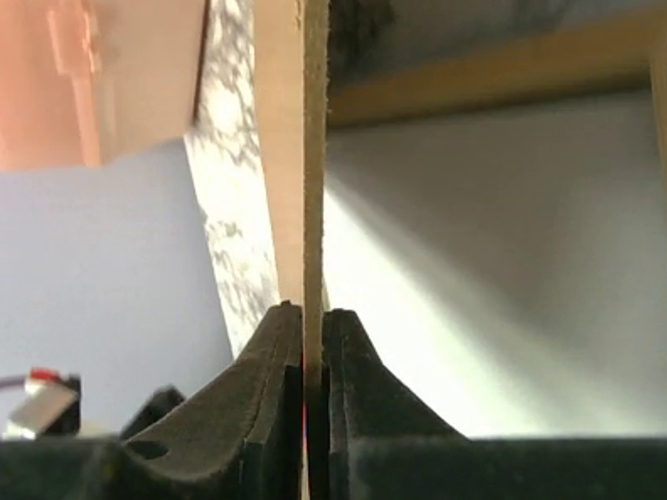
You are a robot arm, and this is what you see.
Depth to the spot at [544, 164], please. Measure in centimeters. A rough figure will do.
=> approx. 24cm
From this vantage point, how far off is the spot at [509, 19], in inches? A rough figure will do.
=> approx. 9in
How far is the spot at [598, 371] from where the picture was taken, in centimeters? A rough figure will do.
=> approx. 24cm
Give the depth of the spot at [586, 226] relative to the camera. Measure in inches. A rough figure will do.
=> approx. 9in
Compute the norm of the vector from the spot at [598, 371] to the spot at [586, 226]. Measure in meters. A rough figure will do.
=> approx. 0.06m
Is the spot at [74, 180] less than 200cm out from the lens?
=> yes
